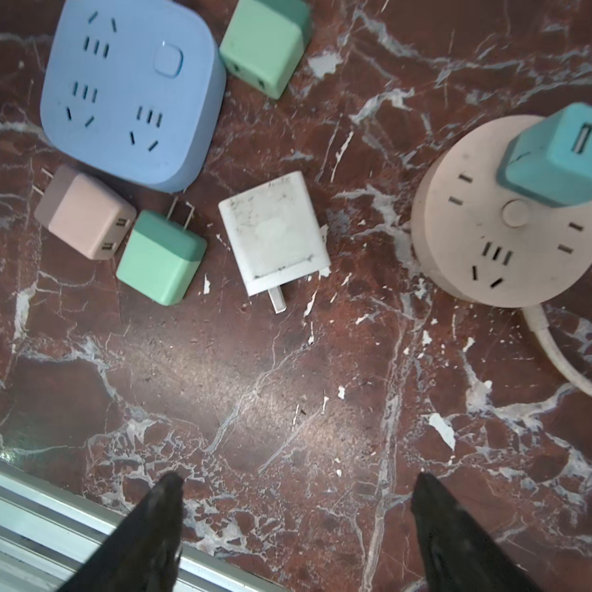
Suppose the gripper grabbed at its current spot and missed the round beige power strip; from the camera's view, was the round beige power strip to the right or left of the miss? Right
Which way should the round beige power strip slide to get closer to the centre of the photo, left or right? Left
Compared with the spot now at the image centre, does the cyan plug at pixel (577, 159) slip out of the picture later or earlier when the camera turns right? Later
